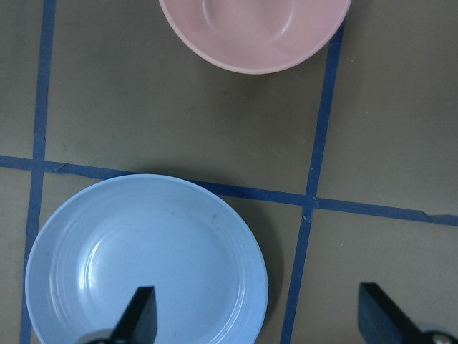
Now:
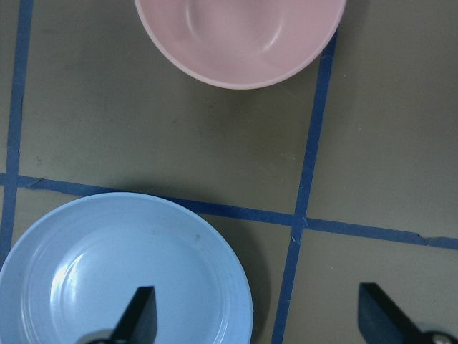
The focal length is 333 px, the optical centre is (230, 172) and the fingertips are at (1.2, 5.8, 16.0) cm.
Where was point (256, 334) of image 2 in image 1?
[271, 307]
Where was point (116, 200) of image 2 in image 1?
[136, 182]
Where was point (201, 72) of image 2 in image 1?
[217, 57]
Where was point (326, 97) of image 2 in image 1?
[334, 82]
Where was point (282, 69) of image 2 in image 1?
[293, 55]
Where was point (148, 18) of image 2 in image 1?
[168, 7]
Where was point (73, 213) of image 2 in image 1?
[96, 195]
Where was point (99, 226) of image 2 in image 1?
[121, 207]
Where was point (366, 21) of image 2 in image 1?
[372, 10]
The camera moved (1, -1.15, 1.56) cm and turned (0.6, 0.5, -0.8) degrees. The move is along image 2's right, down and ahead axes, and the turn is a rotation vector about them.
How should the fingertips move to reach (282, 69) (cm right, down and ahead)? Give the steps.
Same point in image 1: (293, 55)
Lens distortion: small
Corrected for the turn = (293, 55) rotated by (-0.6, -0.5, 0.8) degrees = (291, 60)
Disparity in x = 291 - 282 = 9 px, too small to triangulate
Depth: about 22.3 cm
Right of the camera = (x - centre x) * depth / focal length = (282 - 230) * 22.3 / 333 = 3.5 cm
Down from the camera = (y - centre y) * depth / focal length = (69 - 172) * 22.3 / 333 = -6.9 cm
Offset = (right, down, depth) - fingertips = (3.5, -6.9, 22.3) - (1.2, 5.8, 16.0) = (2.3, -12.7, 6.3) cm
Between the fingers? no
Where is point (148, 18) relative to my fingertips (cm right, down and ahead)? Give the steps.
Same point in image 1: (168, 7)
Lens distortion: small
Corrected for the turn = (168, 7) rotated by (-0.6, -0.5, 0.8) degrees = (168, 10)
Disparity in x = 168 - 148 = 20 px
Pixels from centre = 168 - 230 = -62 px
Depth = (focal length * move right - pixels from centre * move ahead) / disparity = (333 * 1 - (-62) * 1.56) / 20 = (333 - (-96.72)) / 20 = 429.72 / 20 = 21.5 cm
Right of the camera = (x - centre x) * depth / focal length = (148 - 230) * 21.5 / 333 = -5.3 cm
Down from the camera = (y - centre y) * depth / focal length = (18 - 172) * 21.5 / 333 = -9.9 cm
Offset = (right, down, depth) - fingertips = (-5.3, -9.9, 21.5) - (1.2, 5.8, 16.0) = (-6.5, -15.7, 5.5) cm
Between the fingers? no
